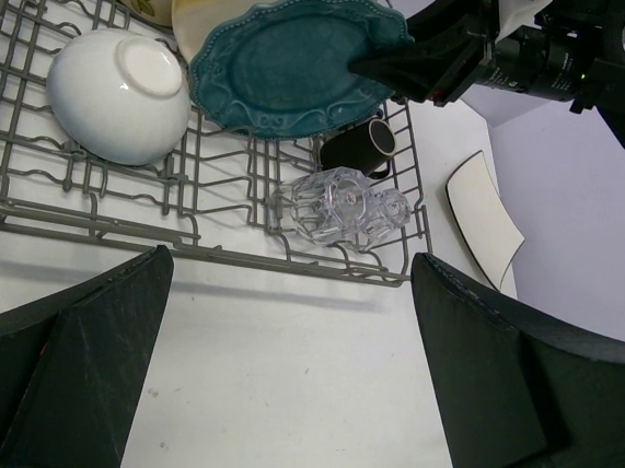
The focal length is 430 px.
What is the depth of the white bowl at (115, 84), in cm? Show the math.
Real size ≈ 10.4 cm
Edges: (99, 156), (139, 35)
Size in the image = √((139 - 99)² + (156 - 35)²) = 127 px
Distance = focal length · real size / size in the image = 430 · 10.4 / 127 = 35.2 cm
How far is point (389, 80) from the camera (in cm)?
39.7
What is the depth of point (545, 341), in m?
0.07
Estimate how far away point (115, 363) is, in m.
0.11
